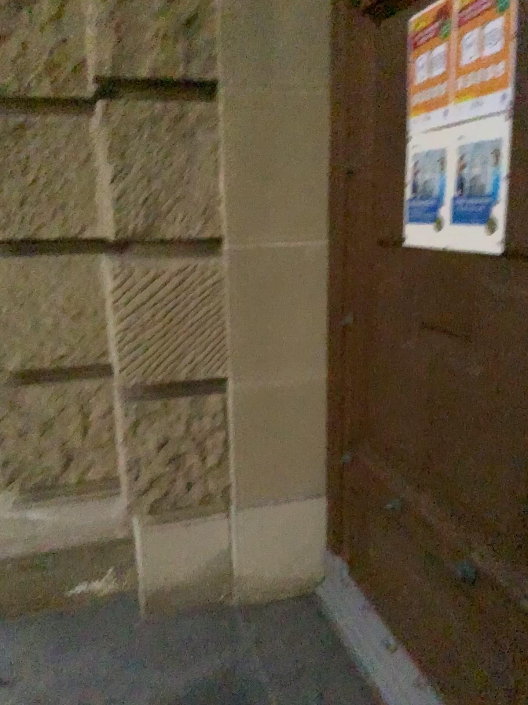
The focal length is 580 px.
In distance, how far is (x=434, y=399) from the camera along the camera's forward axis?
1632 millimetres

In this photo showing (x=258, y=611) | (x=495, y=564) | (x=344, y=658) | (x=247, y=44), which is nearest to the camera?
(x=495, y=564)

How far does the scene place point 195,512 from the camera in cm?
231

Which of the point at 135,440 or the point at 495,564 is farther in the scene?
the point at 135,440

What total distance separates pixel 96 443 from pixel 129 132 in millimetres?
1275

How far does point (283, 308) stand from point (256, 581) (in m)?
1.13

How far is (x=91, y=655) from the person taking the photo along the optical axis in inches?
84.0

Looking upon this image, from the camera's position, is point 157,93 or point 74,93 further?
point 74,93

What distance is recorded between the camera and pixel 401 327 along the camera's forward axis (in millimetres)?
1791

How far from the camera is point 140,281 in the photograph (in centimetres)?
200

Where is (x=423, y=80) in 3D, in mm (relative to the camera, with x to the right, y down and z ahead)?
(426, -701, 1550)

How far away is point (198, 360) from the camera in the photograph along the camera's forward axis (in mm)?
2129

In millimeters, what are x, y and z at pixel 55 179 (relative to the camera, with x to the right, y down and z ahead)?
(-783, -624, 2203)

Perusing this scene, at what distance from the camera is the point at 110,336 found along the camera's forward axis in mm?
2029

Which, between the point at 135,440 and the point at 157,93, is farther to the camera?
the point at 135,440

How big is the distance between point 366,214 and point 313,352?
0.56 metres

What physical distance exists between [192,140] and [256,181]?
25 cm

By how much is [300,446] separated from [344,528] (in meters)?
0.39

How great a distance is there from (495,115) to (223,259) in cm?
104

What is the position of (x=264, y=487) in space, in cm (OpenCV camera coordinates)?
(0, 56, 230)

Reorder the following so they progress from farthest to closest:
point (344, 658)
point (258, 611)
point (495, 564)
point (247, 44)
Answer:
point (258, 611) → point (344, 658) → point (247, 44) → point (495, 564)

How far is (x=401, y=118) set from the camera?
170cm

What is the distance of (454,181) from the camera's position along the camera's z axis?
4.82 feet
